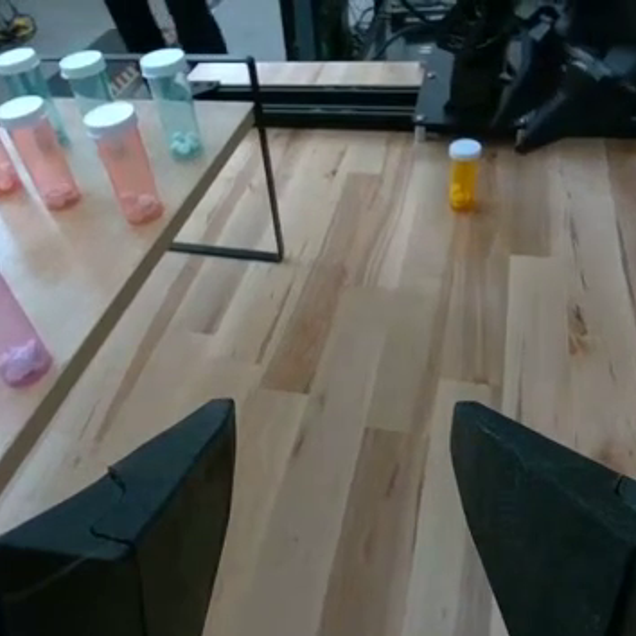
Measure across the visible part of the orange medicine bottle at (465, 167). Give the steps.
True size ~ 6.4 cm
Edge pixels: (465, 139), (465, 211)
Size in the image = 211 - 139 = 72 px
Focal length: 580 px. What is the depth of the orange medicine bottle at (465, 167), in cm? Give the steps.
Depth = focal length * true size / size in the image = 580 * 6.4 / 72 = 51.6 cm
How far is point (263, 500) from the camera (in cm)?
36.2
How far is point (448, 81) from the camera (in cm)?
66.0
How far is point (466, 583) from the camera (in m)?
0.314
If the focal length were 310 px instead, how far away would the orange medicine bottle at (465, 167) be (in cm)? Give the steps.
Depth = focal length * true size / size in the image = 310 * 6.4 / 72 = 27.6 cm
